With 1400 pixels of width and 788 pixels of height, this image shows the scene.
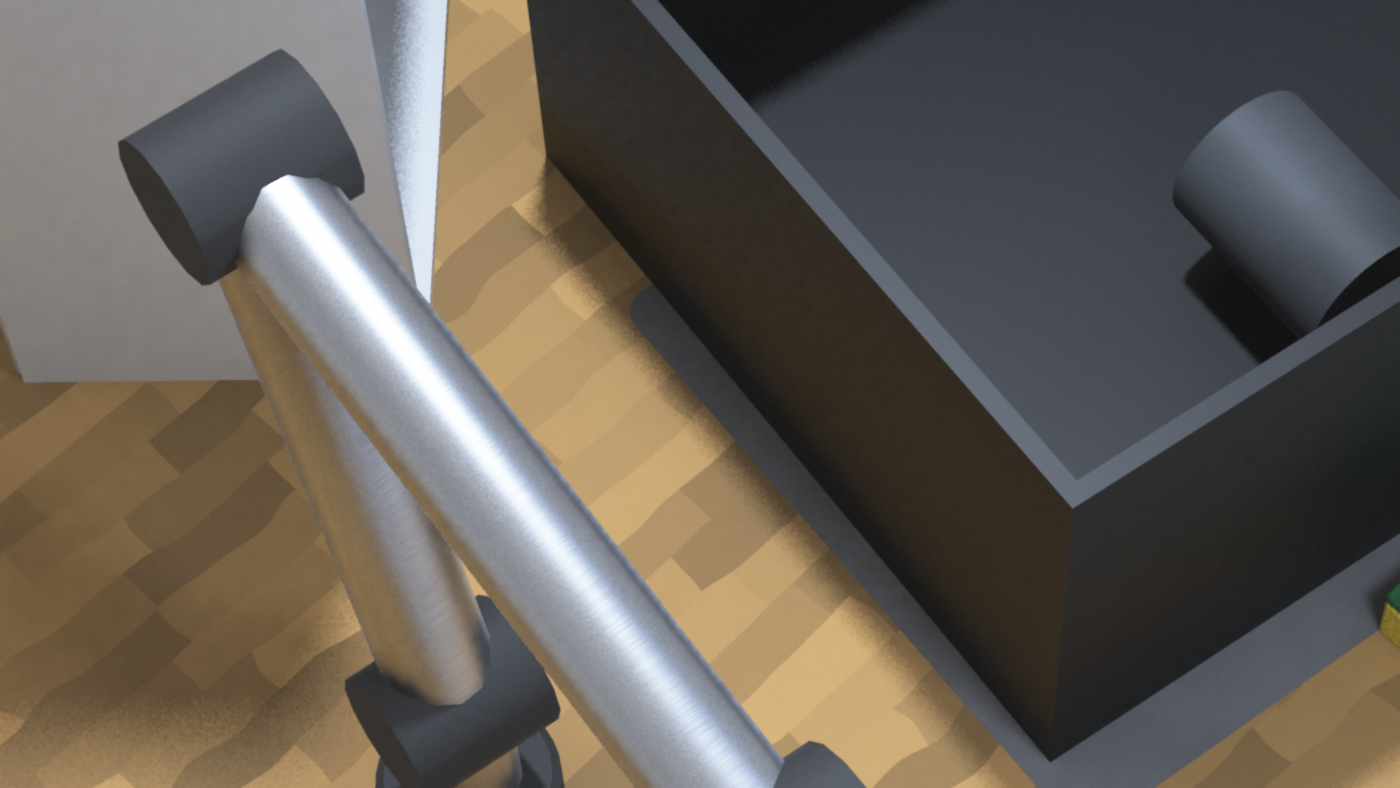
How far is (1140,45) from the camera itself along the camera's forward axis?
1864 millimetres

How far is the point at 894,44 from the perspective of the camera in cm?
187.0

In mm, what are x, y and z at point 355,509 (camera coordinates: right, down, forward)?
(-132, 44, 1466)

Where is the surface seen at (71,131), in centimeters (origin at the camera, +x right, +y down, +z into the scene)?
(-26.6, -11.1, 161.9)

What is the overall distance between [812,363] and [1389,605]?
0.896ft

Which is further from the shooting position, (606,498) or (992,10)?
(992,10)

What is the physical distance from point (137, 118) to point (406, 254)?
147 mm

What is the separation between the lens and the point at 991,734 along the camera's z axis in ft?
5.49

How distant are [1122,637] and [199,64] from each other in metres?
0.45

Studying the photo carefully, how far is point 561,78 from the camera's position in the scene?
5.775 feet

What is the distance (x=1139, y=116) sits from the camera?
1.84 metres

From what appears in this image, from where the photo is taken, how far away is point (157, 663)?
5.605ft

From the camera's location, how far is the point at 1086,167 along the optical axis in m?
1.83

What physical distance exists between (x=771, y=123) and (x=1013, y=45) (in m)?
0.13

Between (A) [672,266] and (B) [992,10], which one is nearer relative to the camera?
(A) [672,266]

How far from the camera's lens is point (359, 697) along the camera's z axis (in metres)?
1.56
